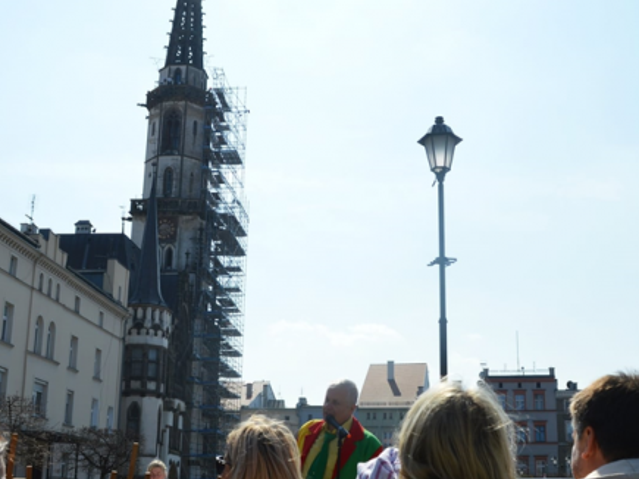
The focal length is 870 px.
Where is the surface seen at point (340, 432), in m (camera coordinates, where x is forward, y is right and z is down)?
(6.72, 0.16, 1.49)

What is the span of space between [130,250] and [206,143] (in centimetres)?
1187

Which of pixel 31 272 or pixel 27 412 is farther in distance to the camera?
pixel 31 272

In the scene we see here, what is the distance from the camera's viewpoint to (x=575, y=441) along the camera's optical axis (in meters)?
3.00

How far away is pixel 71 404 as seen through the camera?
159 ft

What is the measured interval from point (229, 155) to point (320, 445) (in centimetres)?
7046

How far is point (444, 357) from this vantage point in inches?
510

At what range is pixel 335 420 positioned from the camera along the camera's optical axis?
22.0 feet

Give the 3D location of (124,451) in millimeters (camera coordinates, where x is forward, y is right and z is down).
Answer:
(44582, -9937, 10815)

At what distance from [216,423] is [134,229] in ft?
58.2

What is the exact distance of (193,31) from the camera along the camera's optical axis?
80.7m

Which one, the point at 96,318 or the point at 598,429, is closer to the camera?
the point at 598,429

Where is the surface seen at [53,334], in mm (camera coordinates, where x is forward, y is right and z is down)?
(46599, -14067, 5026)

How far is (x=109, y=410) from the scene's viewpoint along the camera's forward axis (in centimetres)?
5492

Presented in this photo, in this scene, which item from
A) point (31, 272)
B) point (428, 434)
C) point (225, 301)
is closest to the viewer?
point (428, 434)

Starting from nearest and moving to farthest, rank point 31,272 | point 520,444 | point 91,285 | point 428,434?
point 428,434, point 520,444, point 31,272, point 91,285

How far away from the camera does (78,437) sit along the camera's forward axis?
43.4m

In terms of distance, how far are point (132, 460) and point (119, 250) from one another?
6409 centimetres

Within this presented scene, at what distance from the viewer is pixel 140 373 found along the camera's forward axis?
59506mm

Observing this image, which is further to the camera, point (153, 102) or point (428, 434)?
point (153, 102)

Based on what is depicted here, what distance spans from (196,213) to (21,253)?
29.9 meters

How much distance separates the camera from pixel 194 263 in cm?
7072

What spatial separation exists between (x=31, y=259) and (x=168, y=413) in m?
22.5
